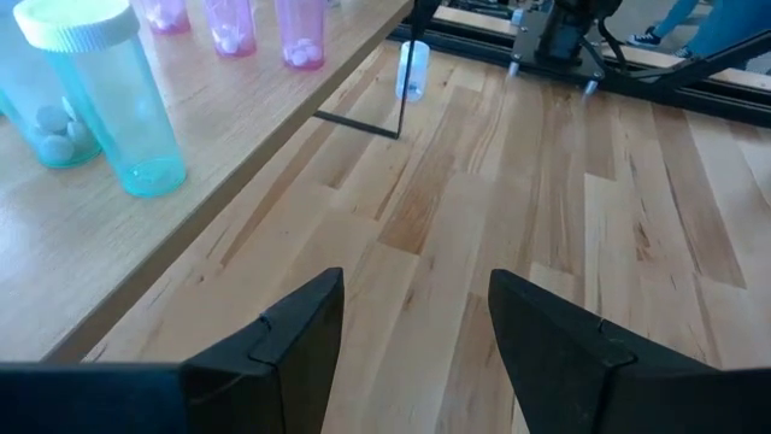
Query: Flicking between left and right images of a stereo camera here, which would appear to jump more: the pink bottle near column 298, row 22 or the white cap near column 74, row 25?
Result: the white cap
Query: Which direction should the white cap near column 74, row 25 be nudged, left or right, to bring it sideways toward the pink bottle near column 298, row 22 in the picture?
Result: right
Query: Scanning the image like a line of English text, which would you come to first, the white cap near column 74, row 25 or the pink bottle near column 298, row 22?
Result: the white cap
